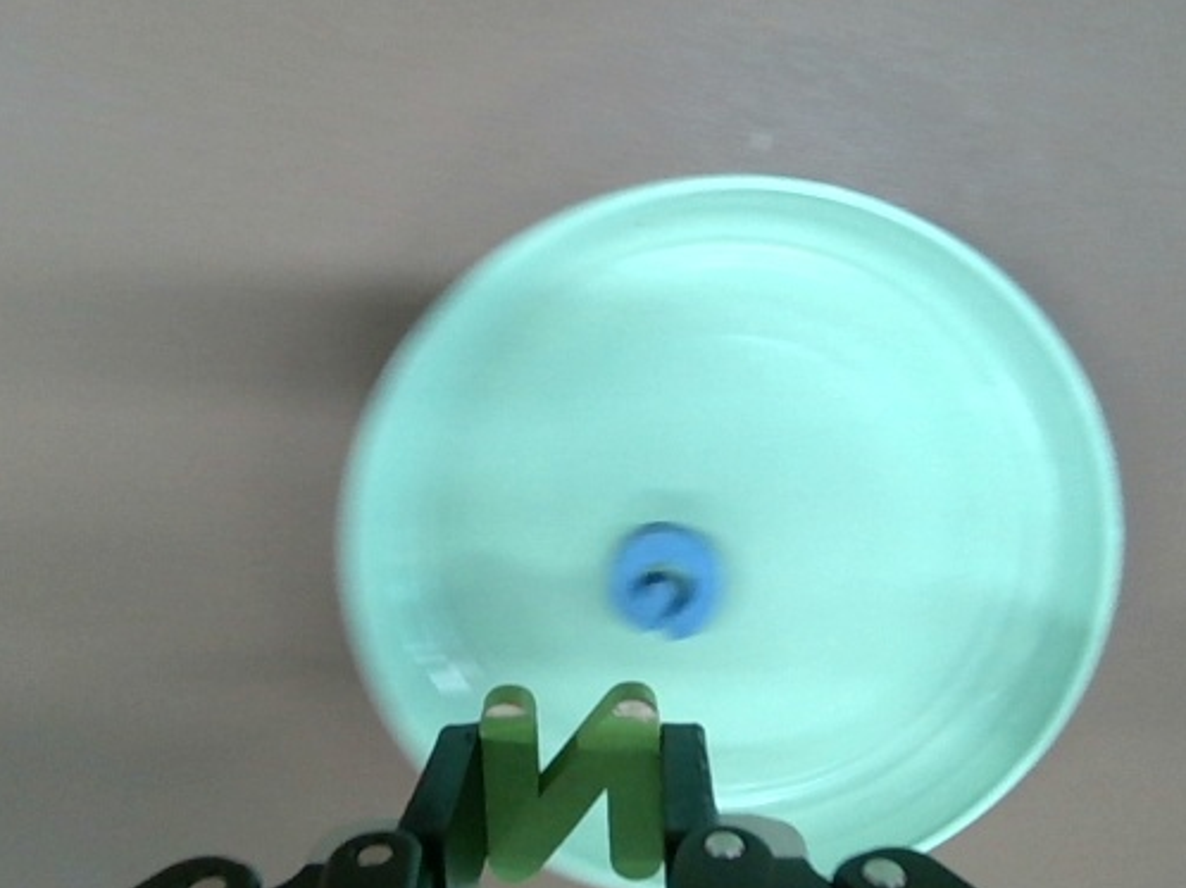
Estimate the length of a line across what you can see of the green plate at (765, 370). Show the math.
Real span ≈ 19.7 cm
Opposite edges: (369, 406), (1112, 603)
Span in the image = √((1112 − 369)² + (603 − 406)²) = 769 px
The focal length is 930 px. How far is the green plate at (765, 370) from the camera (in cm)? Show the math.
Distance from the camera = focal length × real span / span in the image = 930 × 19.7 / 769 = 23.8 cm
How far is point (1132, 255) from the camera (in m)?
0.241
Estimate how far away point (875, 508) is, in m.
0.250
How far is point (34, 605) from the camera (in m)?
0.270
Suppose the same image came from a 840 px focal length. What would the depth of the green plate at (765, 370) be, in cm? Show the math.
Distance from the camera = focal length × real span / span in the image = 840 × 19.7 / 769 = 21.5 cm
